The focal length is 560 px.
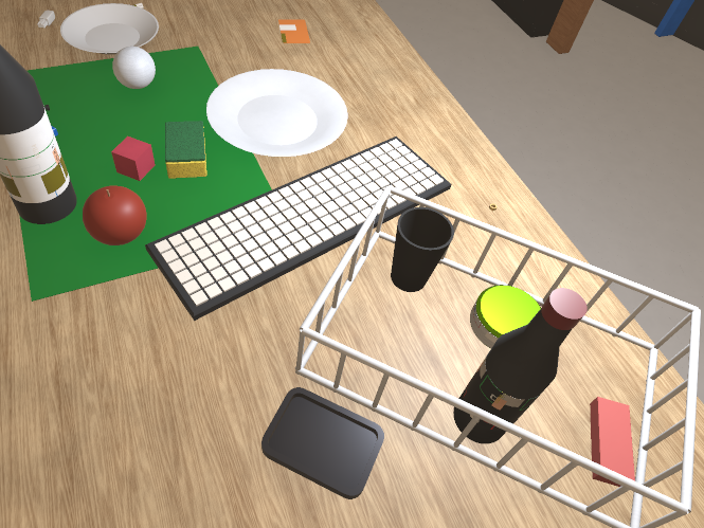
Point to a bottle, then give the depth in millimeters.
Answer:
[520,366], 503 millimeters

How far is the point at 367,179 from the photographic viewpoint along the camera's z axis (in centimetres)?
83.0

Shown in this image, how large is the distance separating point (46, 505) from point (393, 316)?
1.389ft

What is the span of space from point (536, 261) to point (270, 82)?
53.0cm

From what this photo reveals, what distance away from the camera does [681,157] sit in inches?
98.44

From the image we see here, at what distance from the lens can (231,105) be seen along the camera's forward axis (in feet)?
2.984

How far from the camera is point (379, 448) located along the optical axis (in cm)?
58.7

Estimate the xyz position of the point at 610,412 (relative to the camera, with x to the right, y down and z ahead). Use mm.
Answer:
(288, 166, 641)

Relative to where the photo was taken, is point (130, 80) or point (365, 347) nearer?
point (365, 347)

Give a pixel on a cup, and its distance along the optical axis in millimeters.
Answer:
[414, 257], 667 millimeters

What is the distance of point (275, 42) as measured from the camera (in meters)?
1.058

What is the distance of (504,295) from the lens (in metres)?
0.705

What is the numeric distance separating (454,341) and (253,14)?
799 millimetres

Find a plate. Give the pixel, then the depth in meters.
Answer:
(276,112), 0.920 meters

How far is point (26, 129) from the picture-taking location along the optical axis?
61.5 cm

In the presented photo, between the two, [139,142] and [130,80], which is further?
[130,80]

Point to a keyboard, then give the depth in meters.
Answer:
(288,225), 0.753 meters

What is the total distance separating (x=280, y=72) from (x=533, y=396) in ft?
2.280

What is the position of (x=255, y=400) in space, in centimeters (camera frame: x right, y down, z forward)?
(-10.7, 15.1, 61.3)

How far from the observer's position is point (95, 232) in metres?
0.672

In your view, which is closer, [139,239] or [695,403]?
[695,403]
